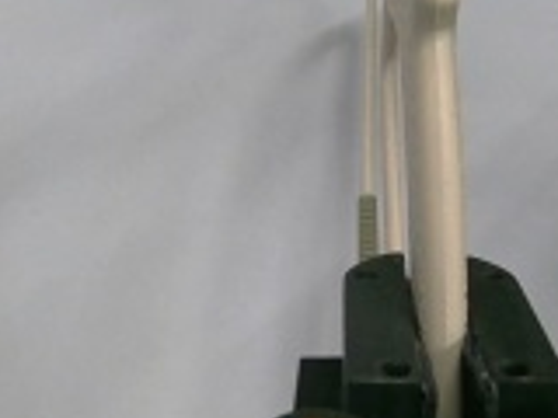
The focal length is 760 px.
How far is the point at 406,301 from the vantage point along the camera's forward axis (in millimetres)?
95

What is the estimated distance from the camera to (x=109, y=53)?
269mm

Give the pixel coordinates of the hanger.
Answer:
(441,120)

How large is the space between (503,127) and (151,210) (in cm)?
16.1

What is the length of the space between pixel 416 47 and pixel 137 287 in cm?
13.9

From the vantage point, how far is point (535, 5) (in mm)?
396

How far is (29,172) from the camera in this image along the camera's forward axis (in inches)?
8.92

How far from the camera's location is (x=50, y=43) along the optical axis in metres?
0.26

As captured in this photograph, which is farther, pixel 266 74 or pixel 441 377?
pixel 266 74

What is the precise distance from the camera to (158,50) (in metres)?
0.28

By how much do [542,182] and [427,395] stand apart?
241 mm

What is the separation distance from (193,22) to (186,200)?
0.09 metres

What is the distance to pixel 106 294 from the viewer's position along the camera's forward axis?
20.7cm

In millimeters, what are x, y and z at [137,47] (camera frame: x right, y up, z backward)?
(-48, 56, -276)

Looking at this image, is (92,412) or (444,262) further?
(92,412)

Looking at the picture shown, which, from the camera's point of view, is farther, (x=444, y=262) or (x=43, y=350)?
(x=43, y=350)

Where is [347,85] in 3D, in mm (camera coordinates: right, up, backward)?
(27, 48, -299)

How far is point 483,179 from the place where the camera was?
28.9cm
